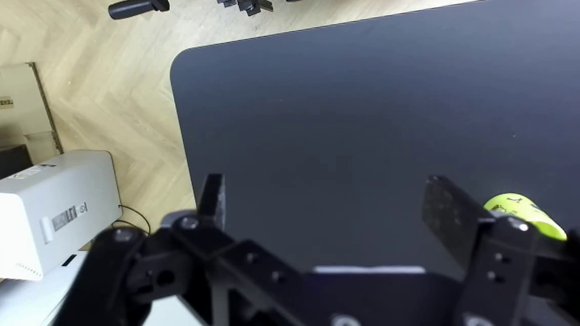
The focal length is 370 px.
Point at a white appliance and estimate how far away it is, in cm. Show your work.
Position in the image: (43, 210)
Edge pixels: (32, 166), (68, 256)
Size in the image = sqrt((68 - 32)**2 + (256 - 166)**2) = 97 px
Real size ~ 37.8 cm
Distance = focal length * real size / size in the image = 370 * 37.8 / 97 = 144.2 cm
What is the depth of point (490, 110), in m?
0.593
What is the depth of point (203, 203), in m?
0.130
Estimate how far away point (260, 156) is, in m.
0.714
